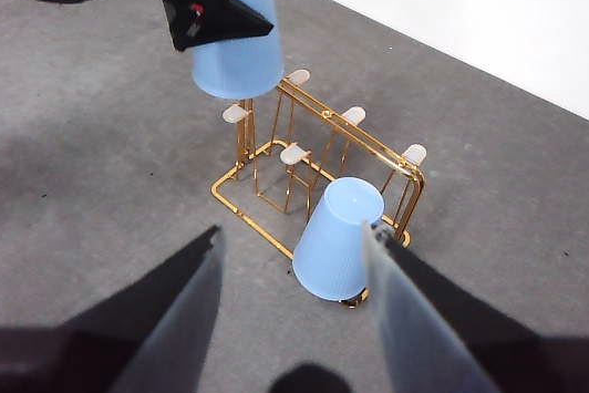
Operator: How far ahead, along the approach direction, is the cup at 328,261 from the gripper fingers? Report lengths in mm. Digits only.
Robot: 277
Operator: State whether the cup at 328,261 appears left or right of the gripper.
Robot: right
